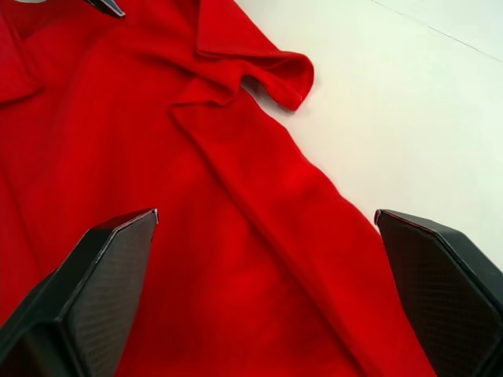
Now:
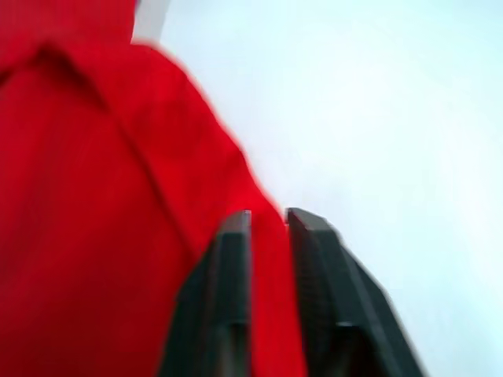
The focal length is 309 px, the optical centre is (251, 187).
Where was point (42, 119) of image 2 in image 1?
[105, 127]
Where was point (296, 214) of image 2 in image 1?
on the gripper
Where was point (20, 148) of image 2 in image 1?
[93, 154]
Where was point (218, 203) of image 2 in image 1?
[271, 178]
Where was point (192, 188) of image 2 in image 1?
[245, 169]
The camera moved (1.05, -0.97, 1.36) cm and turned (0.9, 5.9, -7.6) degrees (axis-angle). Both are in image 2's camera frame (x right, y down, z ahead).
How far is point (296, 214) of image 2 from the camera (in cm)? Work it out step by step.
In image 1: it moves with the camera, so can't triangulate
Depth ≈ 8.9 cm
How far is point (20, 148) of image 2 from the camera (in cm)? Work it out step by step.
In image 1: (93, 154)
Lens distortion: small
Corrected for the turn = (93, 154) rotated by (-0.9, -5.9, 7.6) degrees = (57, 133)
Disparity in x = 57 - 20 = 37 px
Pixels from centre = 57 - 251 = -194 px
Depth = (focal length × move right - pixels from centre × move ahead) / disparity = (309 × 1.05 - (-194) × 1.36) / 37 = (324.45 - (-263.84)) / 37 = 588.29 / 37 = 15.9 cm
